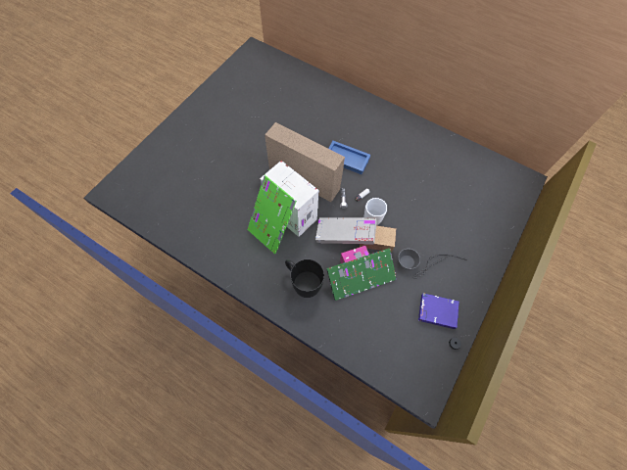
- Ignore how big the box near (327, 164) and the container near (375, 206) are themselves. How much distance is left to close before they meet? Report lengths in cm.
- approximately 10 cm
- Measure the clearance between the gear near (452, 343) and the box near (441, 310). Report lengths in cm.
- approximately 2 cm
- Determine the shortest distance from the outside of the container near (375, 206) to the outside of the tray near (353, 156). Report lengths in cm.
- approximately 12 cm
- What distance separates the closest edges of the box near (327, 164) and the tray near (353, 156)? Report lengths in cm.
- approximately 7 cm
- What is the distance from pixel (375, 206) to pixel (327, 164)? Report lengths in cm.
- approximately 21 cm
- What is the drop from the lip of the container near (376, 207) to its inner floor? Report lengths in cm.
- approximately 6 cm
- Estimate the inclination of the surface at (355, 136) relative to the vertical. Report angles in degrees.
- approximately 90°
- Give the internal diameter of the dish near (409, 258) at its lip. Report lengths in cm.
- approximately 6 cm
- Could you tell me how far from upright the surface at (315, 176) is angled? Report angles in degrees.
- approximately 0°
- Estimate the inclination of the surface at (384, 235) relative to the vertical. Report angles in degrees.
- approximately 90°
